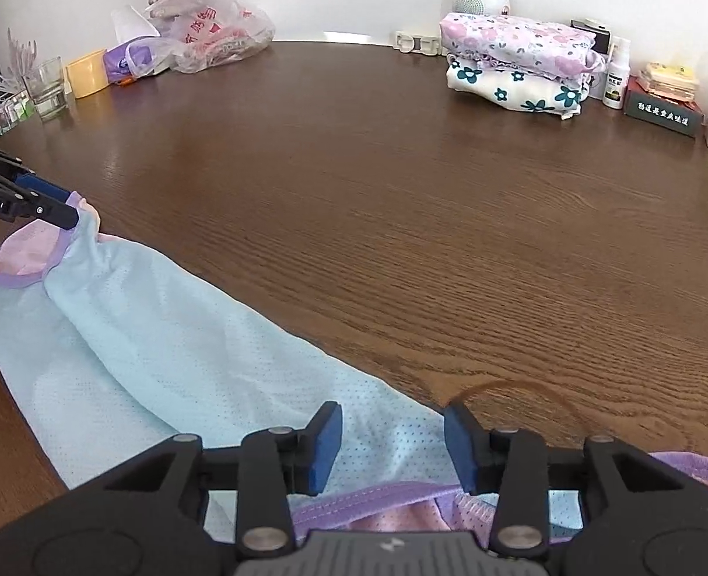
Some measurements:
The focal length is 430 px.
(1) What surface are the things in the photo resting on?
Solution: They are on a dark brown wooden table.
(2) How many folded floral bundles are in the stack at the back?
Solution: Two bundles
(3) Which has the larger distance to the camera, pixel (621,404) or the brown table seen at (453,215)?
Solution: the brown table seen at (453,215)
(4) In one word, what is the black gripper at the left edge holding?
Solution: Cloth
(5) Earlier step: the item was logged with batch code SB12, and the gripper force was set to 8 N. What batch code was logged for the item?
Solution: Batch code SB12
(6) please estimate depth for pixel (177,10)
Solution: 0.696 m
